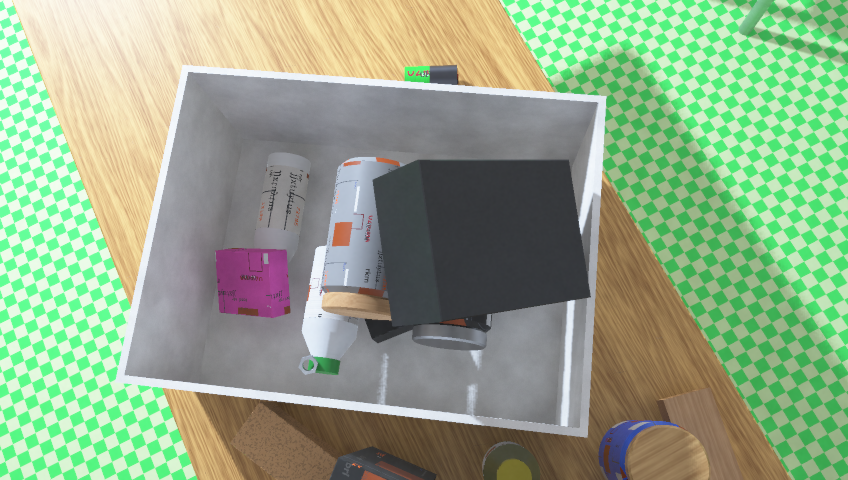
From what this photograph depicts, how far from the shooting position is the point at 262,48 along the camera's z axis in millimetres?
856

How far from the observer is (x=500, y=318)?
2.472 feet

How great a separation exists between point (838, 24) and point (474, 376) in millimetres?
1356

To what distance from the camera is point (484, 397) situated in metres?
0.73

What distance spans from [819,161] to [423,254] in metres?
1.31

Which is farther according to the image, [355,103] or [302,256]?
[302,256]

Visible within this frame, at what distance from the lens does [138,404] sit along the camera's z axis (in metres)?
1.45

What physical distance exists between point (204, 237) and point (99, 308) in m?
0.92

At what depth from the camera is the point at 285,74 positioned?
2.151ft

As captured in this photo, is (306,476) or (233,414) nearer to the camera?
(306,476)

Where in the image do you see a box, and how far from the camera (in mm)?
(284, 445), 691 mm

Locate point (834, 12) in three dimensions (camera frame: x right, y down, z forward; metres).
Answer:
(0.927, -0.514, 1.567)

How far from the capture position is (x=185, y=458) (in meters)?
1.42

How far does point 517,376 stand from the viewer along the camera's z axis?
0.74 metres

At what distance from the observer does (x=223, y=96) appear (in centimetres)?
71.0

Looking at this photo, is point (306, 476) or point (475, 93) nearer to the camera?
point (475, 93)

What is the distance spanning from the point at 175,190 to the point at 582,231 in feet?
1.27

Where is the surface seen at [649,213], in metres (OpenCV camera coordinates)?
(0.482, -0.057, 1.483)
